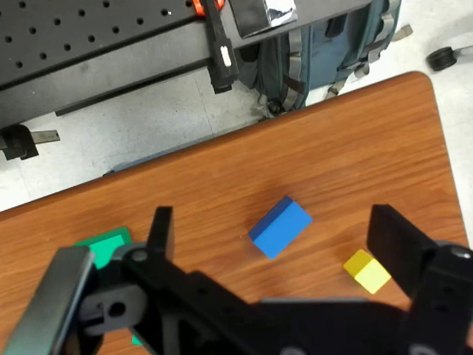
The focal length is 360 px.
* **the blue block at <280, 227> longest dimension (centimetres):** 6.0
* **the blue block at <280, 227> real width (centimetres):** 3.8
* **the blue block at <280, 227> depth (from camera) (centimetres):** 36.4
